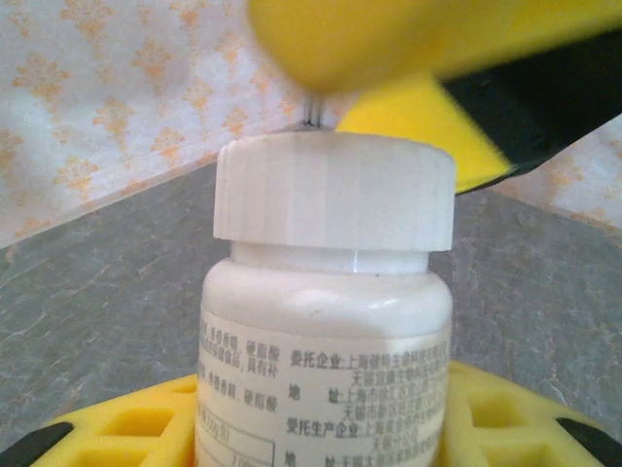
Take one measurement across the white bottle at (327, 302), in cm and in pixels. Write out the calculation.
Physical size ≈ 3.9 cm
Opposite edges: (203, 296), (451, 308)
Size in pixels = sqrt((451 - 203)^2 + (308 - 296)^2) = 248 px
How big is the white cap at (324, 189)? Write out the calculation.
Physical size ≈ 3.8 cm
Opposite edges: (216, 183), (453, 197)
Size in pixels = sqrt((453 - 216)^2 + (197 - 183)^2) = 237 px
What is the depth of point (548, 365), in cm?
34.5
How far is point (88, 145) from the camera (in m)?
0.51
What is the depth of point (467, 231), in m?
0.51
